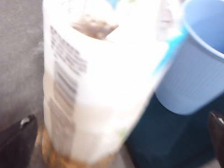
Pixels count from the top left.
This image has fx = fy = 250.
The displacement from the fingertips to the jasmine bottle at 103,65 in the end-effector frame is 9 millimetres left, 35 millimetres up and 16 millimetres back.
